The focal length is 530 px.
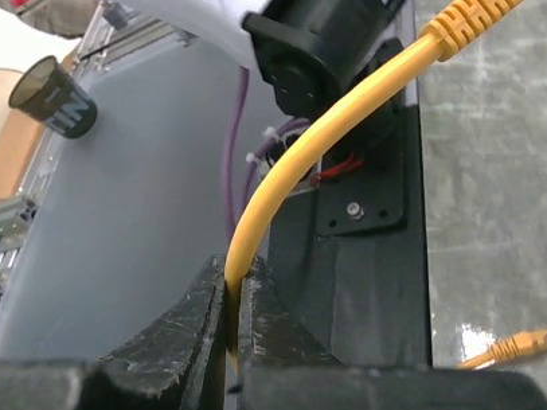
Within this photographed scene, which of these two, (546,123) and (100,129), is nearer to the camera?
(546,123)

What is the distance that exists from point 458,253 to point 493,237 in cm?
2.4

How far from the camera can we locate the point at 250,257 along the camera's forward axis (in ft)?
0.407

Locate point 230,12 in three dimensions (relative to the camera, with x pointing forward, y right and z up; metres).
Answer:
(0.347, -0.029, 0.127)

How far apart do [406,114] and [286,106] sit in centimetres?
11.3

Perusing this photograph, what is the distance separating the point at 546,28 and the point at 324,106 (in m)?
0.196

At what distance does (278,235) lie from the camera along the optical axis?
1.426 feet

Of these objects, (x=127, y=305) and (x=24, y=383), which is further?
(x=127, y=305)

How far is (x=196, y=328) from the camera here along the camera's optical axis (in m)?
0.092

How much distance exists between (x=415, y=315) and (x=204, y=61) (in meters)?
0.445

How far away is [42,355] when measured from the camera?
0.521 metres

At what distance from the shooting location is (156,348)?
0.082 m

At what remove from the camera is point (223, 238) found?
1.556ft

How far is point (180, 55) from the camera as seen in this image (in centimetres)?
70.6

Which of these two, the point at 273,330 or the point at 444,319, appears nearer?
the point at 273,330

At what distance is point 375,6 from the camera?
1.132 feet

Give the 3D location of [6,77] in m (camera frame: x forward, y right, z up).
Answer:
(1.241, -0.643, 0.307)

